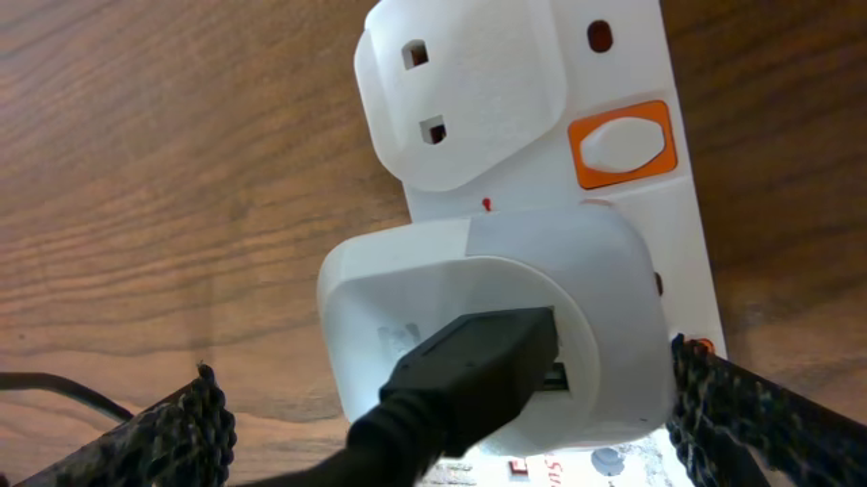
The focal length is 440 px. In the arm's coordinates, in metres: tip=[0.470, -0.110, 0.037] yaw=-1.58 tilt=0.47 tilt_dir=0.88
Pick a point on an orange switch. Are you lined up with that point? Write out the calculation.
Orange switch: at (622, 144)
Going straight down, the gripper lands at: (487, 330)
Error right in the image ≈ 0.035 m
Error up in the image ≈ 0.055 m
Image right, in the arm's axes = (cos(yaw), sin(yaw)) = (cos(-1.58), sin(-1.58)) = (-0.009, -1.000)
Image up, in the arm's axes = (-sin(yaw), cos(yaw)) = (1.000, -0.009)
Move = error right · image right + error up · image up = 0.035 · (-0.009, -1.000) + 0.055 · (1.000, -0.009) = (0.055, -0.035) m
Goal = tip + move = (0.470, -0.110) + (0.055, -0.035) = (0.525, -0.145) m
Distance to move = √(0.055² + (-0.035)²) = 0.065 m
Lined up (within 0.02 m)? 0.065 ≥ 0.02, so no
